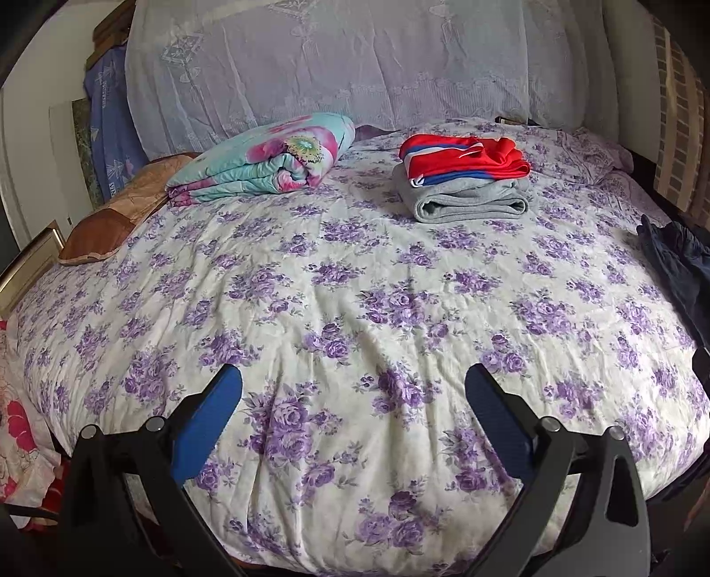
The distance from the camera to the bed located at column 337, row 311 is 27.0 cm.
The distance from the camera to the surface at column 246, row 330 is 24.4 cm.
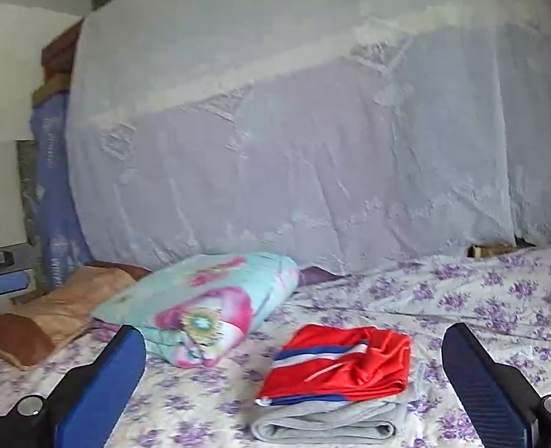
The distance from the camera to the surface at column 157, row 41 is 111.5 cm.
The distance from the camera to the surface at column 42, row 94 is 163.0 cm.
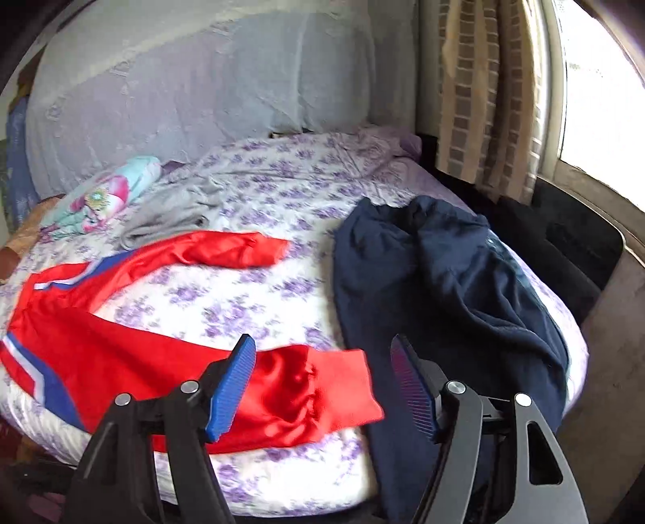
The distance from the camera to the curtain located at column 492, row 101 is 36.8 cm.
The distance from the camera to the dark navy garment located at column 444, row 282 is 23.1 cm.
